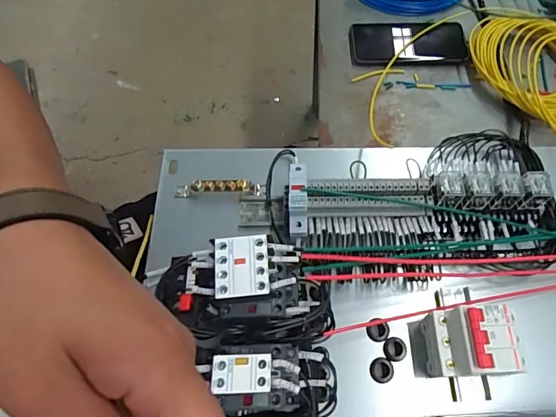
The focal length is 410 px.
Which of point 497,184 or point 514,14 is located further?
point 514,14

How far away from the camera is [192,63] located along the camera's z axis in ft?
4.419

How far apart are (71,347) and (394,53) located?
51.5 centimetres

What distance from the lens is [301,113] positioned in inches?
48.07

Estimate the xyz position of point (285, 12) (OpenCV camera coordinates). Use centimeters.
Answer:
(2.7, -68.6, 140.4)

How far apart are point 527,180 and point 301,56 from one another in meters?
1.075

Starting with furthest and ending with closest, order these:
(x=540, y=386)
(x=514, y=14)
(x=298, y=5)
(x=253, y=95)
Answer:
(x=298, y=5) → (x=253, y=95) → (x=514, y=14) → (x=540, y=386)

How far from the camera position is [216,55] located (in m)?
1.358

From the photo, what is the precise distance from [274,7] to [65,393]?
1467 millimetres

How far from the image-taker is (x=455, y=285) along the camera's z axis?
41.0 centimetres

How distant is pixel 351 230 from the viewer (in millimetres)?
414

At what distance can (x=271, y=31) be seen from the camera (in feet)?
4.479

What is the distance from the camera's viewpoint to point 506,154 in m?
0.453

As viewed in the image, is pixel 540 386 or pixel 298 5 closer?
pixel 540 386

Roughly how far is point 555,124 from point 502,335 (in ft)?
1.052

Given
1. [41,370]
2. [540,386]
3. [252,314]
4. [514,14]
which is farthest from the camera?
[514,14]

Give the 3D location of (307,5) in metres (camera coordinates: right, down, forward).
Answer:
(0.104, -0.717, 1.409)

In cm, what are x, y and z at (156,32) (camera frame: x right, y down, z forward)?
(-39.7, -58.3, 137.3)

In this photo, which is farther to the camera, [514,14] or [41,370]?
[514,14]

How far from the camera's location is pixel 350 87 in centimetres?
53.7

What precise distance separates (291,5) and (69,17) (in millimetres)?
742

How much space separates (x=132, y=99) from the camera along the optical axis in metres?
1.255

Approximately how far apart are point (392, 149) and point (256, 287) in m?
0.266
